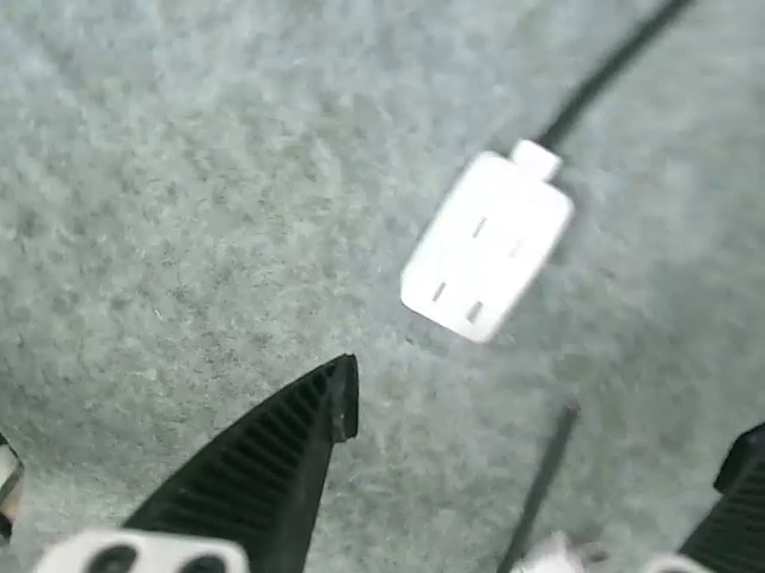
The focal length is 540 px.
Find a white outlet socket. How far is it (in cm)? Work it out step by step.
Position in the image: (484, 246)
Endpoints: (437, 323), (545, 150)
Size in the image = sqrt((545 - 437)**2 + (323 - 150)**2) = 204 px
Physical size ~ 5.8 cm
Depth = focal length * physical size / size in the image = 540 * 5.8 / 204 = 15.4 cm
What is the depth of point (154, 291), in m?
0.19
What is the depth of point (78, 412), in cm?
22.2
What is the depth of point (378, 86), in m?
0.15
